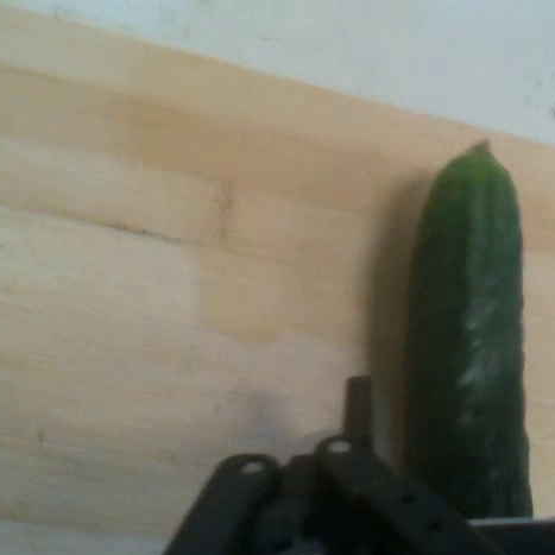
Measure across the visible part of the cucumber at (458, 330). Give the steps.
True size: about 3.7 cm
Edges: (404, 333), (523, 328)
Apparent size = sqrt((523 - 404)^2 + (333 - 328)^2) = 119 px
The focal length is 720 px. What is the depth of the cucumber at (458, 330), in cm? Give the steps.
Distance = focal length * true size / apparent size = 720 * 3.7 / 119 = 22.4 cm
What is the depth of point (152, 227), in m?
0.239
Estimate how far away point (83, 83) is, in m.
0.243
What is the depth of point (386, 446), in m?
0.245
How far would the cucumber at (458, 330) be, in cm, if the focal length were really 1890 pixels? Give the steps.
Distance = focal length * true size / apparent size = 1890 * 3.7 / 119 = 58.8 cm
